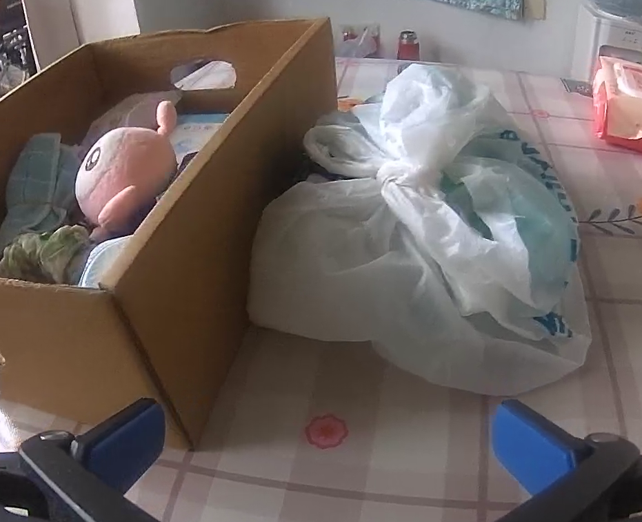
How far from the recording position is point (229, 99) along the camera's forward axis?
0.494 meters

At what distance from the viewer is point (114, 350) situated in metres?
0.189

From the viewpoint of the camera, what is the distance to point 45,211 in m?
0.356

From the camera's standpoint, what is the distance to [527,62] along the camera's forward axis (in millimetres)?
1802

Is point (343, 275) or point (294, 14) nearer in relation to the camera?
point (343, 275)

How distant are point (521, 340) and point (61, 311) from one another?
221 mm

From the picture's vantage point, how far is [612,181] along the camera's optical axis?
42.5 centimetres

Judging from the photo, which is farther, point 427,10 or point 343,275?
point 427,10

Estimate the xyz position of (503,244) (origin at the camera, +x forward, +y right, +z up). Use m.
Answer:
(0.236, 0.087, 0.009)

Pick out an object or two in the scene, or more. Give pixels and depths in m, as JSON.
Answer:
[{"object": "patterned tabletop", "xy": [389, 471], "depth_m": 0.226}]

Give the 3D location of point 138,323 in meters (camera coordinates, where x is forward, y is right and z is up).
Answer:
(0.186, -0.069, -0.023)

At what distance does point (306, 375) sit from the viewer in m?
0.275

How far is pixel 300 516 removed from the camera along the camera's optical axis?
0.691ft

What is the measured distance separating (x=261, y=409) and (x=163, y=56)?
407 mm

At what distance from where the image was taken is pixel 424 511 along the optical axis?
20.9cm

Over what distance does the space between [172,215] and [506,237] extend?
0.155 meters

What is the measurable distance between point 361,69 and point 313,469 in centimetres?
59.5

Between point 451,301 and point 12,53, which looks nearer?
point 451,301
